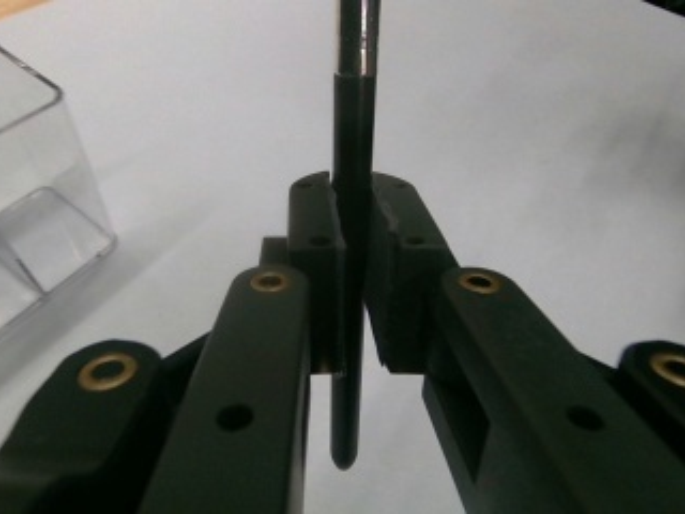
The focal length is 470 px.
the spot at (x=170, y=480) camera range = 4.7 cm
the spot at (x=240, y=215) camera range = 24.6 cm
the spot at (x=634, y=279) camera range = 26.3 cm
